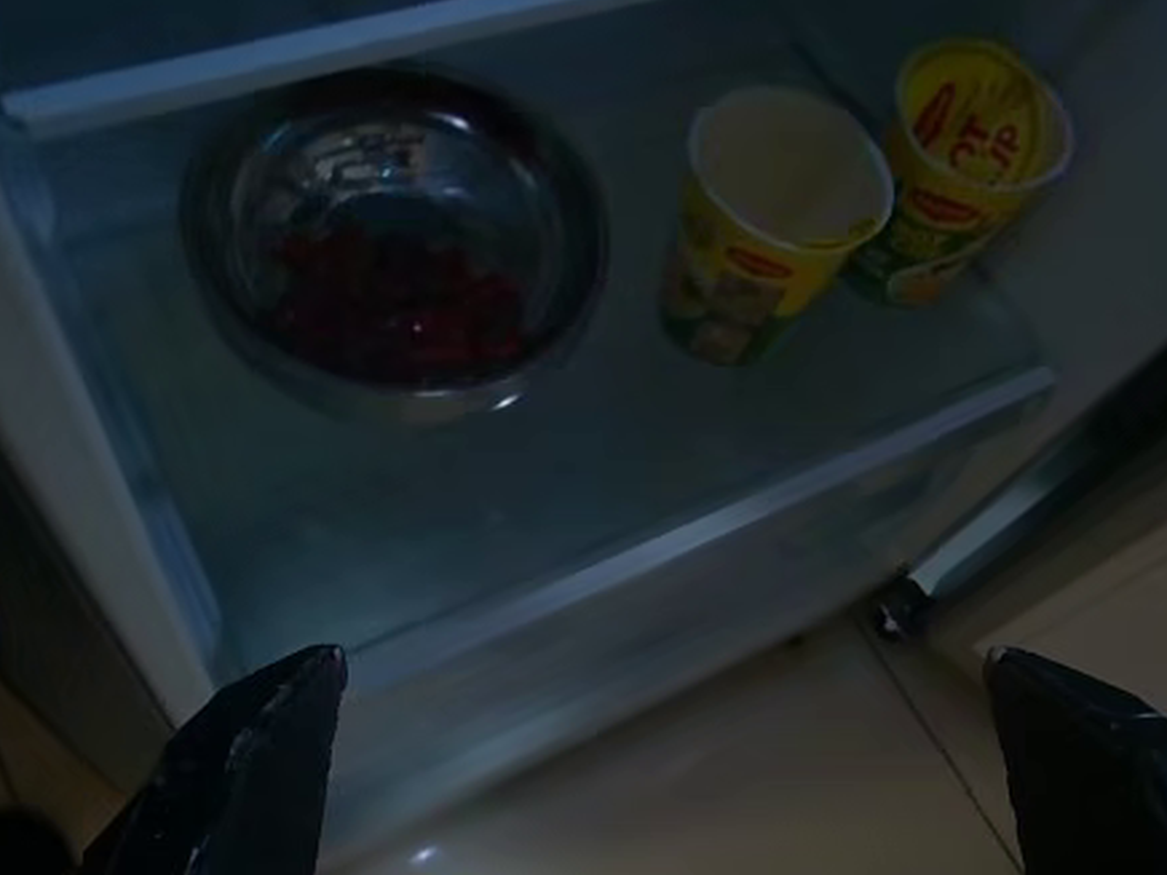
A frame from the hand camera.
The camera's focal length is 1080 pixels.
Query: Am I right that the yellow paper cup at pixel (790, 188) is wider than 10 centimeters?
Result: no
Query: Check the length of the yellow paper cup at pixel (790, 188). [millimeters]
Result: 116 millimeters
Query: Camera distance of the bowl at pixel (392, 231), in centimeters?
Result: 46.9 centimeters
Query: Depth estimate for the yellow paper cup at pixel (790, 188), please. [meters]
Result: 0.484 meters
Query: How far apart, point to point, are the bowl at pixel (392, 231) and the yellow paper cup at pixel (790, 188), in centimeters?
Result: 18.0 centimeters
